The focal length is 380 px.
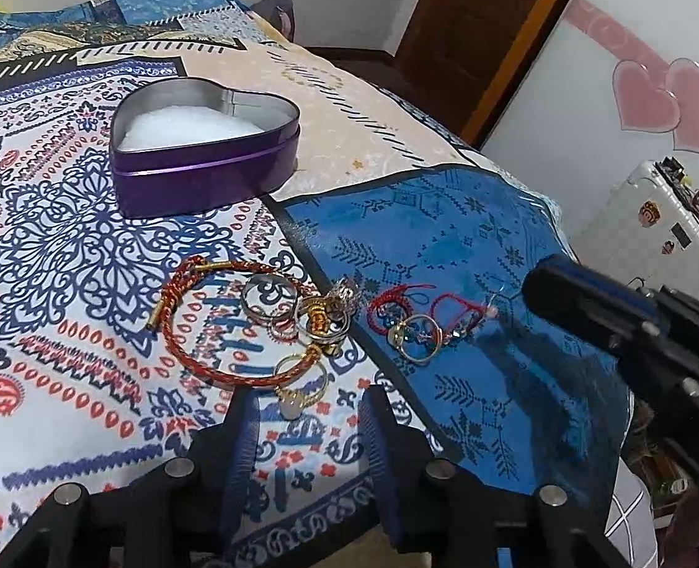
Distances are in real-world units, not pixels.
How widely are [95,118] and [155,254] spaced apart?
12.7 cm

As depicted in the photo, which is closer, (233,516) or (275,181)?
(233,516)

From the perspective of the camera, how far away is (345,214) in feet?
0.59

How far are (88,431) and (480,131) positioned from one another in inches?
50.67

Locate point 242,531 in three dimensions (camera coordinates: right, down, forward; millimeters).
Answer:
(-28, 68, 85)

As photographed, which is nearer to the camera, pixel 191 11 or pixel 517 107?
pixel 191 11

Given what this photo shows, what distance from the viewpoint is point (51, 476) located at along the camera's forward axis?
66 millimetres

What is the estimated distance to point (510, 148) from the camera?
110.4 cm

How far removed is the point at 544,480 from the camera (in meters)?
0.13

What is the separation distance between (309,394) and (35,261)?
4.92 inches

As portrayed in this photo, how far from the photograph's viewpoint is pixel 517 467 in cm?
12.9

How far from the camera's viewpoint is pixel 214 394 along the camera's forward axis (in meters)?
0.11

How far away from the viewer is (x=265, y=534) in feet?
0.28

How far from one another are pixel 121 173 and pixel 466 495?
0.16m

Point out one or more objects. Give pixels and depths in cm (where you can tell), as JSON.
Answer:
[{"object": "pale stone", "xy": [290, 409], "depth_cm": 11.8}, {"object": "purple heart-shaped tin", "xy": [204, 149], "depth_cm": 14.2}, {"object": "red-and-gold braided bangle", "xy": [211, 323]}]

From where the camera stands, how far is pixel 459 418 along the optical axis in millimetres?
135

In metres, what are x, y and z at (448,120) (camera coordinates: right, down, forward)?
(0.535, -0.858, 1.834)

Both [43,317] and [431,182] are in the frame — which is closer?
[43,317]
